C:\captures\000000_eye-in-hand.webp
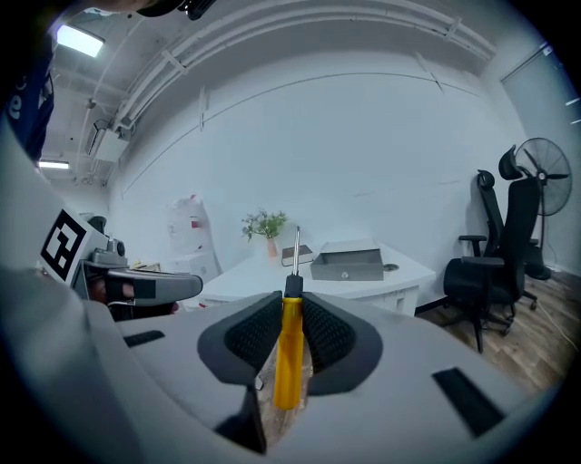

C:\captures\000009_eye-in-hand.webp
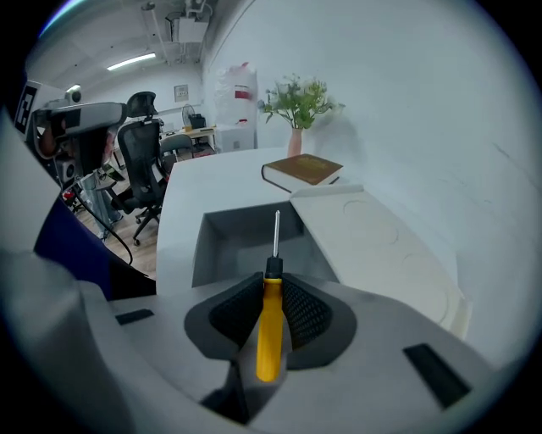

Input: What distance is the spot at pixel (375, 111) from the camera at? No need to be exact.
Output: About 0.28m
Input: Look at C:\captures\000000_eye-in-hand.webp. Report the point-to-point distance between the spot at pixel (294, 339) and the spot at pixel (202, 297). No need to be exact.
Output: About 0.57m
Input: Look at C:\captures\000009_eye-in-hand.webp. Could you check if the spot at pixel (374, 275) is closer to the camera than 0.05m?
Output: No
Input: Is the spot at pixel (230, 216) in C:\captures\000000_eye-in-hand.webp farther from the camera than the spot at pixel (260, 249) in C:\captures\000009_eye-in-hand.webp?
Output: Yes
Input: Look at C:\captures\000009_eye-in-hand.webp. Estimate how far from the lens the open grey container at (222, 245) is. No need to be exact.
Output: About 0.18m
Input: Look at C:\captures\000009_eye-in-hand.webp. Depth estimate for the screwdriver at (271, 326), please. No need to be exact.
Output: About 0.09m
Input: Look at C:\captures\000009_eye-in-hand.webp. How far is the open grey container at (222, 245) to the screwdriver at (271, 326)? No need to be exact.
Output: About 0.12m
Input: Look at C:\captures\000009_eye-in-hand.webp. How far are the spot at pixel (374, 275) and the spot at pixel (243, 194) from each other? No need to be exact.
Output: About 0.28m
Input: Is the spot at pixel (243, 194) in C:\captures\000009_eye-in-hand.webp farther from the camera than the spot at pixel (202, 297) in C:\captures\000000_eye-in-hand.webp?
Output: No
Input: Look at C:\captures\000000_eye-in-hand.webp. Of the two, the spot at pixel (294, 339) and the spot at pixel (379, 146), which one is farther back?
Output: The spot at pixel (379, 146)
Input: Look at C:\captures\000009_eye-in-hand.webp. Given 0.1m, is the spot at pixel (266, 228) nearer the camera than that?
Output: No
